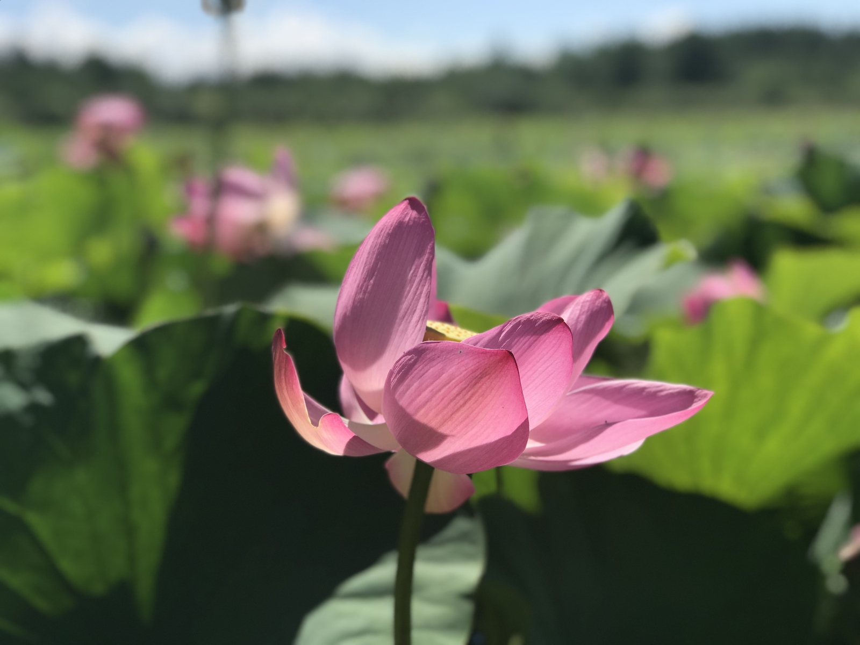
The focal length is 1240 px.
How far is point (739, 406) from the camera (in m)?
0.937
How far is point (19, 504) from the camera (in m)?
0.722
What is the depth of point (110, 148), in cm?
244.8
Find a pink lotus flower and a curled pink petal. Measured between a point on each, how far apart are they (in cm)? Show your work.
Pink lotus flower: pixel (468, 377), depth ~ 55.0 cm
Curled pink petal: pixel (385, 299), depth ~ 58.2 cm
Gap in the image plane ~ 5.2 cm
Depth gap = 58.2 - 55.0 = 3.2 cm
Distance = sqrt(gap in the image plane**2 + depth gap**2) = sqrt(5.2**2 + 3.2**2) = 6.1 cm
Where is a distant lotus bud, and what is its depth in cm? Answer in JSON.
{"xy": [103, 130], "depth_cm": 241.8}
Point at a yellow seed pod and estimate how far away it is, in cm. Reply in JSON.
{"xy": [445, 332], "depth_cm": 63.0}
